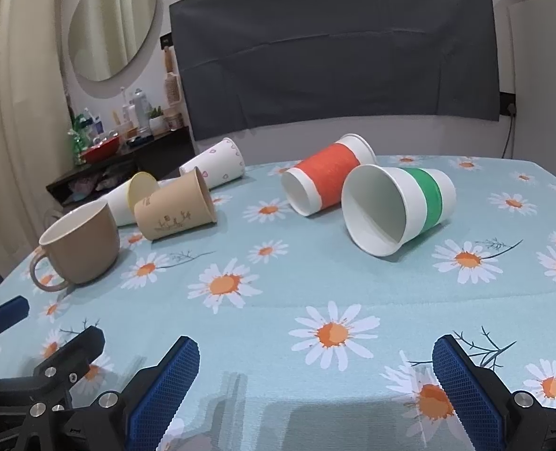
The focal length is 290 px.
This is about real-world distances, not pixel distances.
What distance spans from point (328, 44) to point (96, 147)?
0.90 meters

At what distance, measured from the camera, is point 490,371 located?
2.60 inches

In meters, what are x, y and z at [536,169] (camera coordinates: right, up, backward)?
(0.465, 0.122, -0.367)

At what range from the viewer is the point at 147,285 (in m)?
0.26

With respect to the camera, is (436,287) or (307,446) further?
(436,287)

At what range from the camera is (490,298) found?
160 millimetres

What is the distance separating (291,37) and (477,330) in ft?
3.30

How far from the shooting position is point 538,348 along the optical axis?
11.1 cm

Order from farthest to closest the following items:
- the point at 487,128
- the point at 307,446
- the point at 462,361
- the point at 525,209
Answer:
the point at 487,128 > the point at 525,209 > the point at 307,446 > the point at 462,361

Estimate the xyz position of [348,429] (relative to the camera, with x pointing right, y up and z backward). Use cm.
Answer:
(3.1, -9.7, -11.0)

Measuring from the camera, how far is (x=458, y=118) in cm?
82.9

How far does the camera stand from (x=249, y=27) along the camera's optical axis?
2.816 feet

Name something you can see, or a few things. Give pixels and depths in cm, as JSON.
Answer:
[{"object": "round table", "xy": [549, 345], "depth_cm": 10.9}]

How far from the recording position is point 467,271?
0.621 feet

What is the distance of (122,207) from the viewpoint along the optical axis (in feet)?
1.20

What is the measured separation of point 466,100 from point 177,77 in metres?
1.07

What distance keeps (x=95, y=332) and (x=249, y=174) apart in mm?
402

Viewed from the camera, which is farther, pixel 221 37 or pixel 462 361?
pixel 221 37
